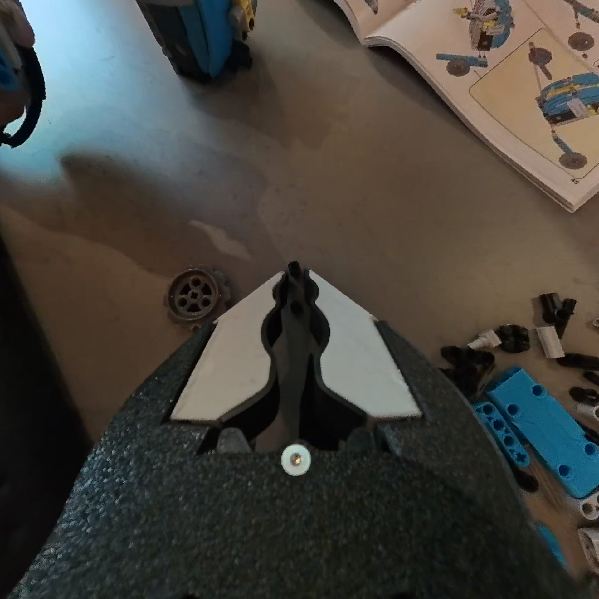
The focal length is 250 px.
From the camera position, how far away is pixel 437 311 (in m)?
0.14

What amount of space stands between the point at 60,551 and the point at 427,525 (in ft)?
0.21

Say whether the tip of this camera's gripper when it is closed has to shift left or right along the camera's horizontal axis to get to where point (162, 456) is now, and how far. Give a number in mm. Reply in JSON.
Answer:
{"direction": "left", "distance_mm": 30}

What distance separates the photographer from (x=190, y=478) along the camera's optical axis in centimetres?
4.9

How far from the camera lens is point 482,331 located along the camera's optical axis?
141 mm

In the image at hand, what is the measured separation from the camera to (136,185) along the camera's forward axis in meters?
0.18

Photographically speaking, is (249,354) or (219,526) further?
(249,354)

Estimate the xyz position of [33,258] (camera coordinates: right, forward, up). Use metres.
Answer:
(-0.181, 0.171, 0.028)

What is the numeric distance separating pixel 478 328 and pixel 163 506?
0.524 ft

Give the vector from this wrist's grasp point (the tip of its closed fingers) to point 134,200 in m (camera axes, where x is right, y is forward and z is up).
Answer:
(-0.115, 0.023, 0.054)

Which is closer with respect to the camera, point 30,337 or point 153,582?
point 153,582

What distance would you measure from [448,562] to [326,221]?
0.503ft

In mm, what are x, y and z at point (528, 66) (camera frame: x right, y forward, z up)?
(151, 167, 154)

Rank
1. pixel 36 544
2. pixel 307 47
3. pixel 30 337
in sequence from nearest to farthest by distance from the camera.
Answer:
1. pixel 36 544
2. pixel 30 337
3. pixel 307 47

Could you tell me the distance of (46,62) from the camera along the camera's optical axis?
0.21 metres

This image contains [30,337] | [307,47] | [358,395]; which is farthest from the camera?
[307,47]

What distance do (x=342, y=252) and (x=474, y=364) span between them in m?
0.09

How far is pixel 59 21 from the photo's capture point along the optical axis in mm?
217

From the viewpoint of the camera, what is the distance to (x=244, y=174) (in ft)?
0.57

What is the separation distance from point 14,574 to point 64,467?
4.3 cm

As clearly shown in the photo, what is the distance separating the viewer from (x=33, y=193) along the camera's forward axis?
0.18 m

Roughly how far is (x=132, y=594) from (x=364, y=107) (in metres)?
0.24

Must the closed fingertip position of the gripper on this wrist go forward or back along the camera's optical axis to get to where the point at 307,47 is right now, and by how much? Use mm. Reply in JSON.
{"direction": "forward", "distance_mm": 40}

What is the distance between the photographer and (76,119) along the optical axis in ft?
0.64

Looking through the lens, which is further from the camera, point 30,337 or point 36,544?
point 30,337

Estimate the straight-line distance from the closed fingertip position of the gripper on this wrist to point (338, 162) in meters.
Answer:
0.08

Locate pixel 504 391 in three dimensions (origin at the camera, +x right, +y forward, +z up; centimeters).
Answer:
(10.3, 12.7, -4.7)
